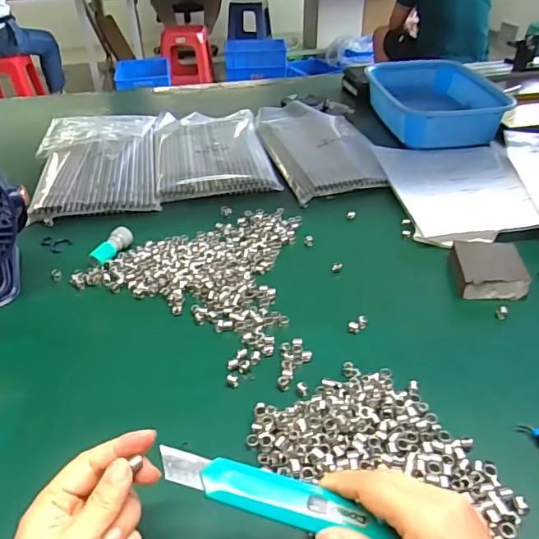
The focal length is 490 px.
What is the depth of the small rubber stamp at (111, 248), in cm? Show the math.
Endpoints: (93, 265), (129, 229)
Physical size ≈ 6.3 cm
Apparent size = √((129 − 93)² + (265 − 229)²) = 51 px
Distance from the camera = focal length × physical size ÷ apparent size = 490 × 6.3 ÷ 51 = 60.5 cm
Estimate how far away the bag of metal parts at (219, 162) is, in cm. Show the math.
Endpoints: (155, 187), (284, 187)
Physical size ≈ 22.0 cm
Apparent size = 284 − 155 = 129 px
Distance from the camera = focal length × physical size ÷ apparent size = 490 × 22.0 ÷ 129 = 83.6 cm
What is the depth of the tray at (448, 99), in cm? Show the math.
Endpoints: (371, 107), (515, 102)
Physical size ≈ 27.8 cm
Apparent size = √((515 − 371)² + (107 − 102)²) = 144 px
Distance from the camera = focal length × physical size ÷ apparent size = 490 × 27.8 ÷ 144 = 94.6 cm
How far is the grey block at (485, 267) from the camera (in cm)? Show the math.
Endpoints: (451, 271), (528, 271)
Physical size ≈ 8.8 cm
Apparent size = 528 − 451 = 77 px
Distance from the camera = focal length × physical size ÷ apparent size = 490 × 8.8 ÷ 77 = 56.0 cm
